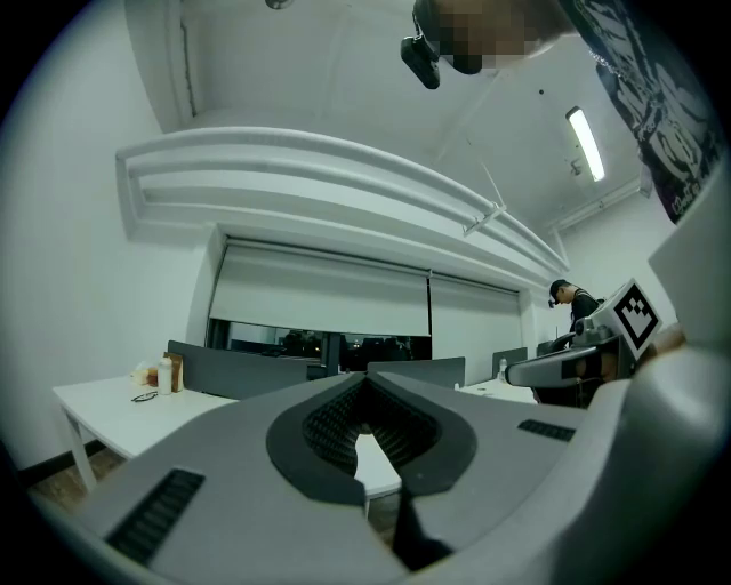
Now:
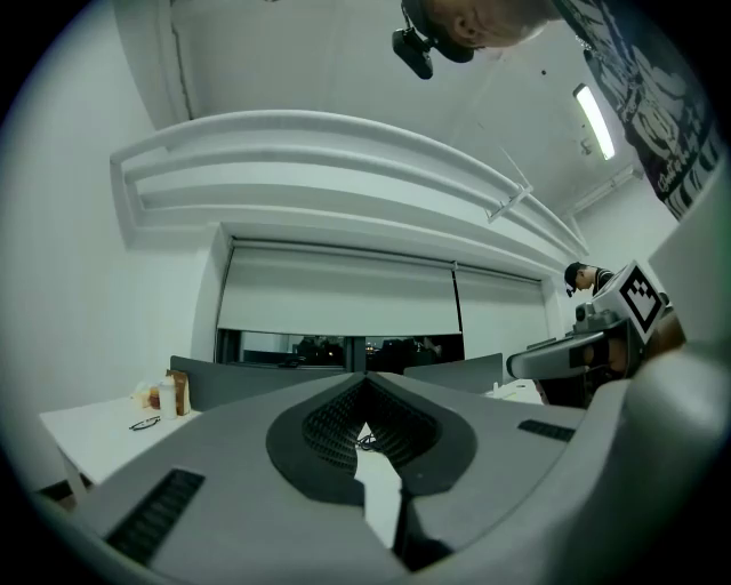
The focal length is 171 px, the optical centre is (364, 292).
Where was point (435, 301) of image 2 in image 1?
[409, 305]
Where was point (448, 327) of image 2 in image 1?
[419, 329]
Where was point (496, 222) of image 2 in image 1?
[471, 236]
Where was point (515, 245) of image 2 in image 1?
[493, 257]
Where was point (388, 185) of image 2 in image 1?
[372, 198]
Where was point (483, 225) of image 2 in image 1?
[459, 238]
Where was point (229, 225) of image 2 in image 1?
[224, 226]
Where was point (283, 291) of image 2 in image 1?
[271, 289]
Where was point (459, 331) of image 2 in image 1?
[429, 334]
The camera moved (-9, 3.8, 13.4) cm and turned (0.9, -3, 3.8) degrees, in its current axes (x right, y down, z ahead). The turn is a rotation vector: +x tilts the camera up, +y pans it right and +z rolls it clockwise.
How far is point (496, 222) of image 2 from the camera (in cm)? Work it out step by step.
Same point in image 1: (471, 236)
Lens distortion: too large to triangulate
Depth by eye: about 128.0 cm
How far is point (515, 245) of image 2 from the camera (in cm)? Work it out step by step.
Same point in image 1: (493, 257)
Lens distortion: too large to triangulate
Depth by eye: about 136.4 cm
